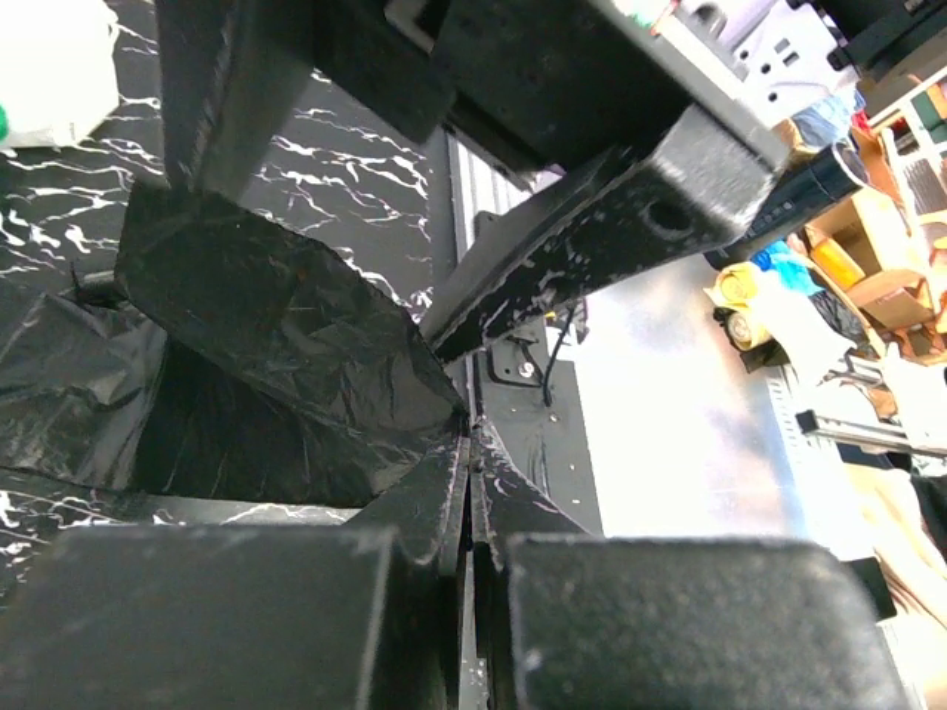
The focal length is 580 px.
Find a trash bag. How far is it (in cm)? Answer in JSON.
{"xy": [80, 369], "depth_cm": 37.6}
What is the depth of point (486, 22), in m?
0.10
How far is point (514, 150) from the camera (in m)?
0.16
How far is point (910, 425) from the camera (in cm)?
90.5
